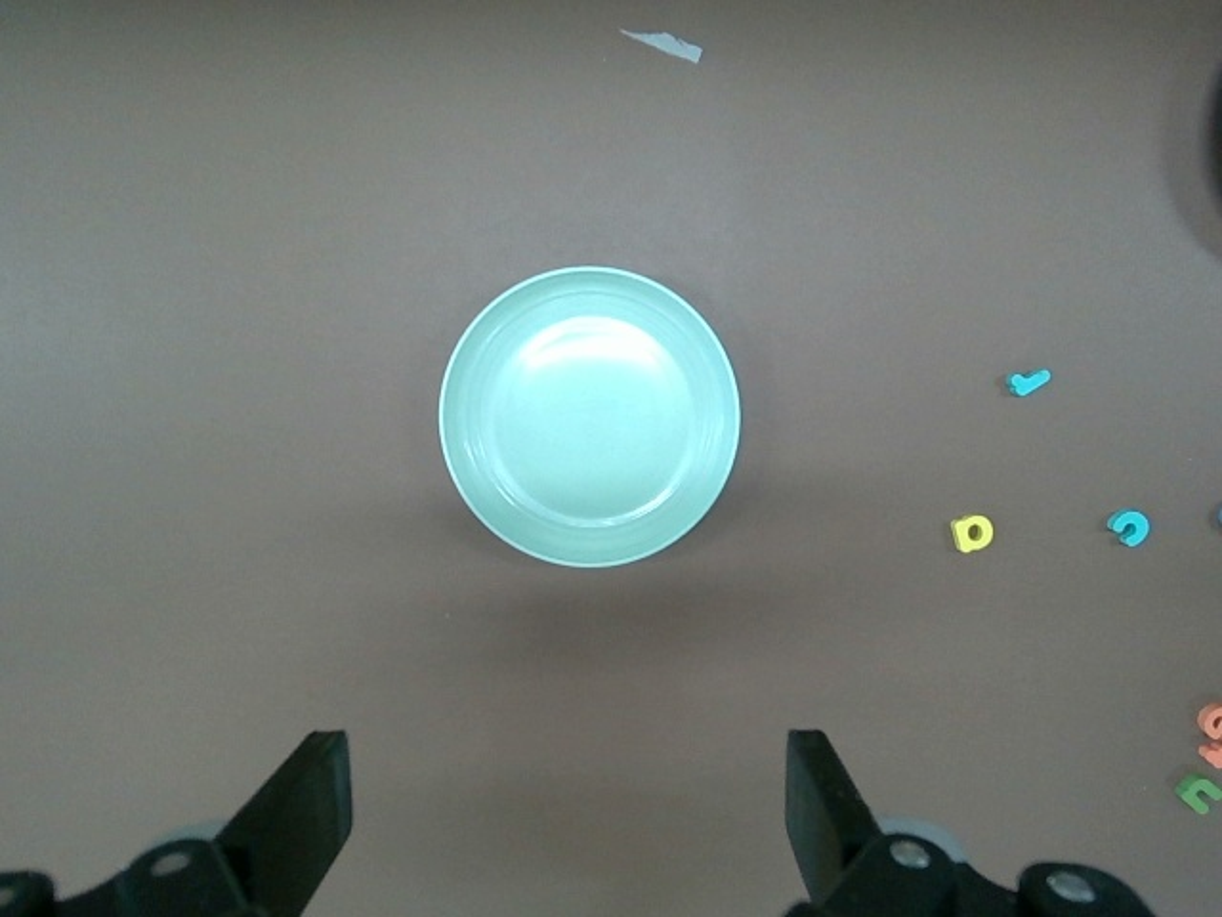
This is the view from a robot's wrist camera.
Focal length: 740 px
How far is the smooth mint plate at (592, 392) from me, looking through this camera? About 50.3 centimetres.
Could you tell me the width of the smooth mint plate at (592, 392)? Around 19.6 centimetres, I'd say.
